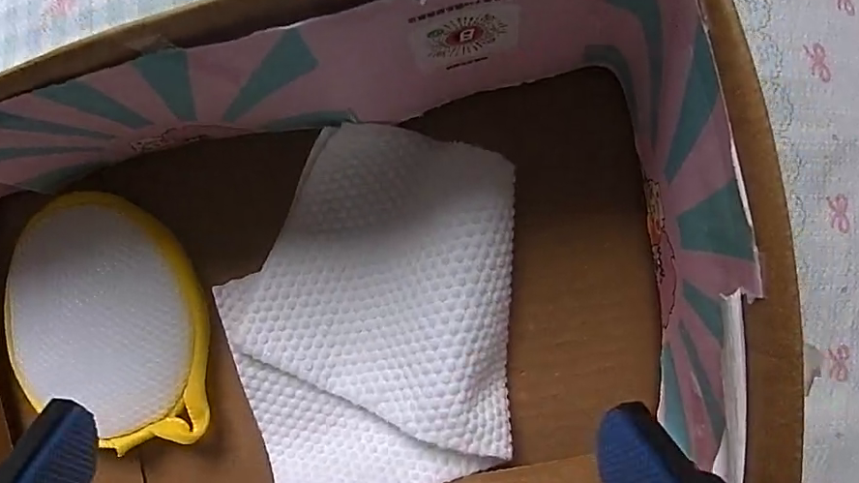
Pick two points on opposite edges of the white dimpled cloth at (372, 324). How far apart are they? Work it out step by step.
True size ≈ 10.2 cm
Endpoints: (223, 323), (506, 326)
Apparent size = √((506 − 223)² + (326 − 323)²) = 283 px
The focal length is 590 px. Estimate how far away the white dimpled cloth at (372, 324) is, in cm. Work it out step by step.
Distance from the camera = focal length × true size ÷ apparent size = 590 × 10.2 ÷ 283 = 21.3 cm
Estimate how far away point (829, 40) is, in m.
0.170
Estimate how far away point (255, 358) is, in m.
0.208
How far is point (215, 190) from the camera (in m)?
0.230
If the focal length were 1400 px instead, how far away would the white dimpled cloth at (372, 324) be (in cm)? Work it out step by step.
Distance from the camera = focal length × true size ÷ apparent size = 1400 × 10.2 ÷ 283 = 50.5 cm
